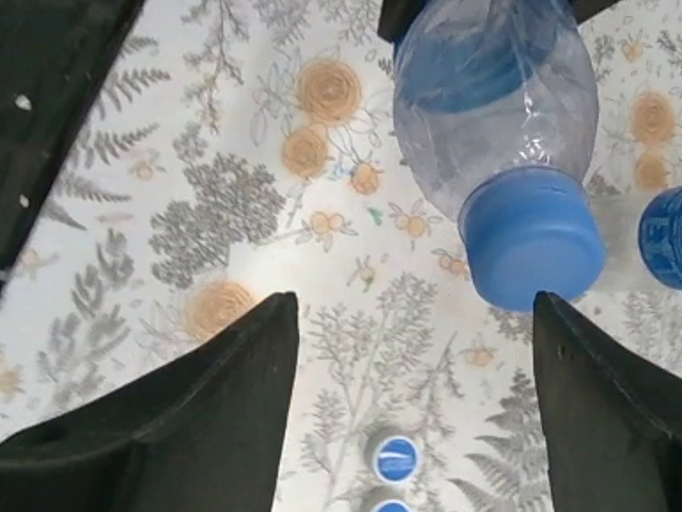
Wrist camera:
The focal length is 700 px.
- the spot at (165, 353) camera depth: 16 in.
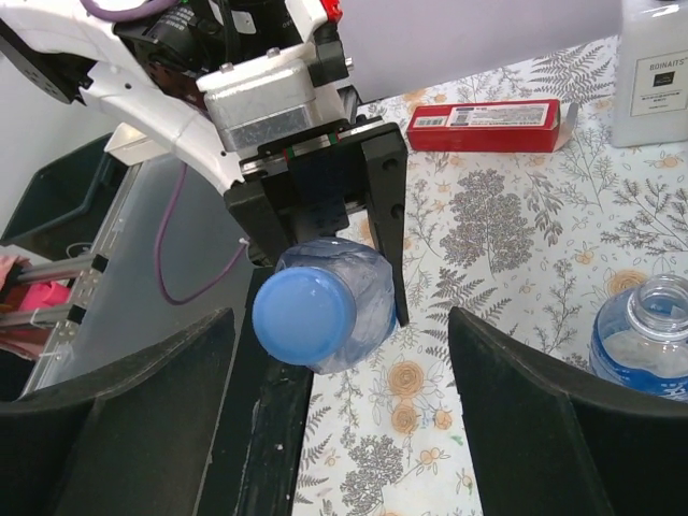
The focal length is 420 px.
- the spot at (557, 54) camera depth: 23 in.
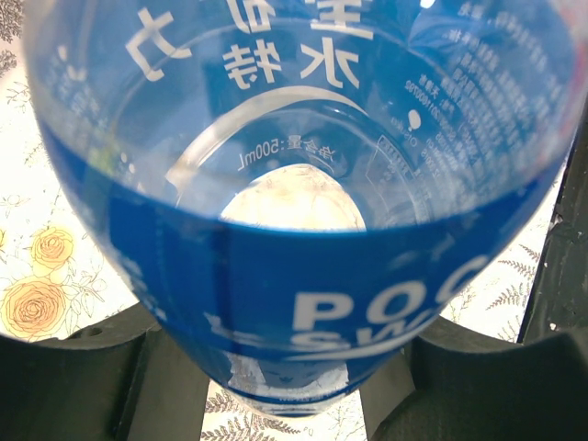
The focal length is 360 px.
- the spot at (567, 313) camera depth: 12 in.
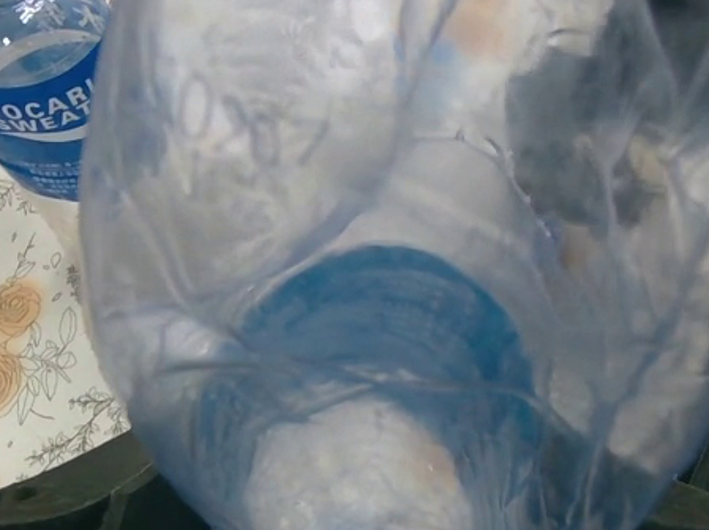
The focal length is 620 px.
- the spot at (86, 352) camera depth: 13 in.
